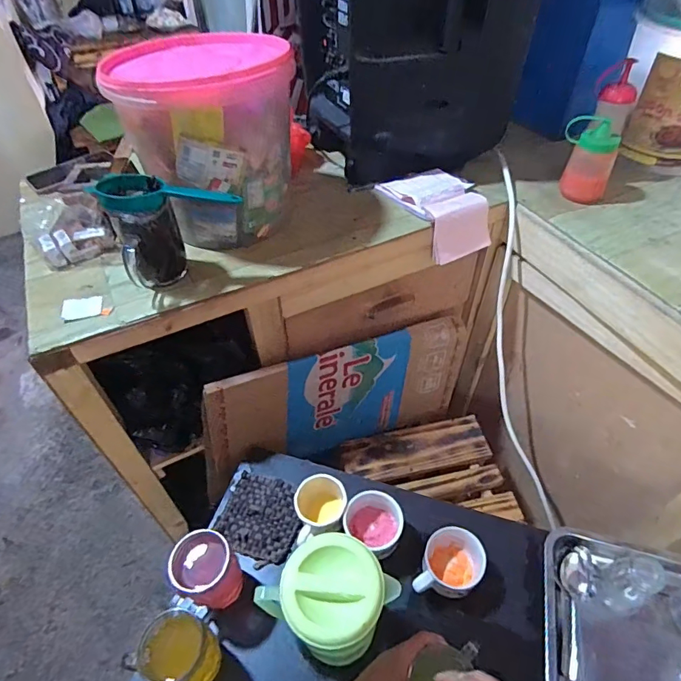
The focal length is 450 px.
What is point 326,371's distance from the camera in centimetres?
80.5

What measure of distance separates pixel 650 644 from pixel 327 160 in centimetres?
95.3

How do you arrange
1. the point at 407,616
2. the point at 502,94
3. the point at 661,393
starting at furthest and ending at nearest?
1. the point at 502,94
2. the point at 661,393
3. the point at 407,616

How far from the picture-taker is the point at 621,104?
744 millimetres

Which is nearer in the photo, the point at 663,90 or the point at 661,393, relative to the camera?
the point at 661,393

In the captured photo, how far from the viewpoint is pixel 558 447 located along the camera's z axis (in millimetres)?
926

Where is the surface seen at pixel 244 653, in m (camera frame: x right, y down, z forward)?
(-0.129, 0.424, 0.604)

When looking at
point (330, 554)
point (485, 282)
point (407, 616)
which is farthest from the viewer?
point (485, 282)

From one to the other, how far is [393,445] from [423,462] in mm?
69

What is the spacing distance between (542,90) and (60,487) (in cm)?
182.0

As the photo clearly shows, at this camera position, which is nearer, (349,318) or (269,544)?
(269,544)

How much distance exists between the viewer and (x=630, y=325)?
66.4 centimetres

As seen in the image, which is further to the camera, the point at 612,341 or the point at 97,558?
the point at 97,558

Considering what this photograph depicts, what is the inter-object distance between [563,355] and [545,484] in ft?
1.059

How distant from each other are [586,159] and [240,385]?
0.681 m

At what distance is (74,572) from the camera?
138.1 cm

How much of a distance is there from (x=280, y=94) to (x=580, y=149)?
1.644ft

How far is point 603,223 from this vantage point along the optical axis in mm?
744

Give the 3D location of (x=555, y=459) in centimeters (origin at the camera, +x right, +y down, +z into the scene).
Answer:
(45.2, 25.2, 94.2)

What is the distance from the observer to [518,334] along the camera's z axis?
91.6 centimetres

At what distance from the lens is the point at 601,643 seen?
0.590 meters

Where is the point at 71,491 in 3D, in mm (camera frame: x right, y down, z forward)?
(-914, 515, 1533)

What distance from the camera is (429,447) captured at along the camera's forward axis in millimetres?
927
